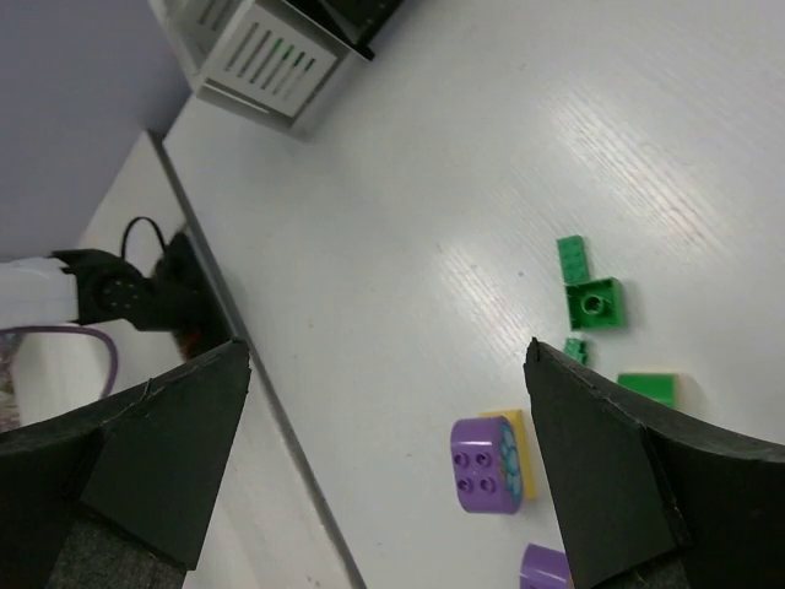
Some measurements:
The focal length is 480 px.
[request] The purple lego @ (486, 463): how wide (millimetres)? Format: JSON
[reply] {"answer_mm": 46}
